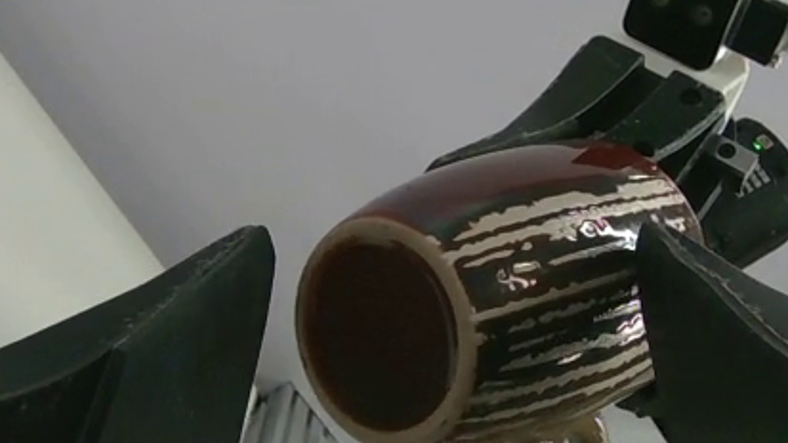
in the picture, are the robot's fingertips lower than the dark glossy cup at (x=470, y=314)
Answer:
no
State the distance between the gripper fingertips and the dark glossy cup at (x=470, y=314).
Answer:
2.9 cm
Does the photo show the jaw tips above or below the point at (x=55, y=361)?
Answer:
above
